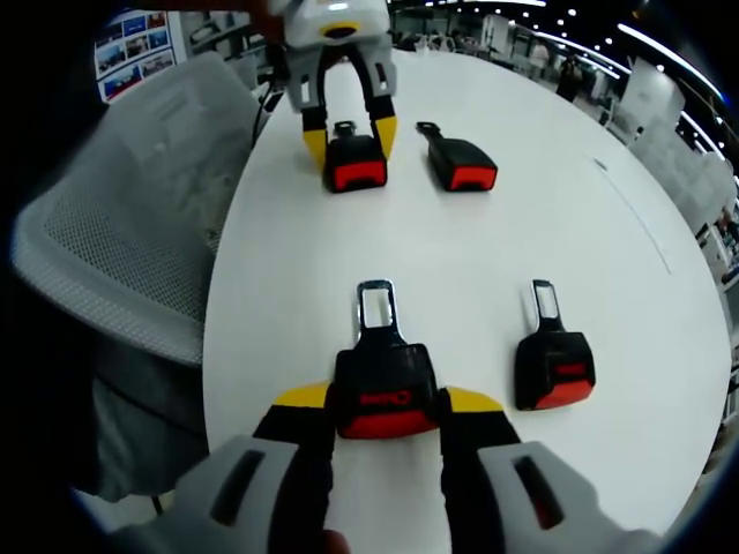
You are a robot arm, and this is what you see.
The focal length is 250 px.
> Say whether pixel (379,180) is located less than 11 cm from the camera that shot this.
no
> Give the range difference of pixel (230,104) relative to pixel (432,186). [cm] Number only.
7.5
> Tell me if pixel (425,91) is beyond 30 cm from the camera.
yes
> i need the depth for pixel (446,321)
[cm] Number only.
14.6
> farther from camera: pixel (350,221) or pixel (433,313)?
pixel (350,221)
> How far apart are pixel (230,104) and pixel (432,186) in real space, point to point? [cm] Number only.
38.9
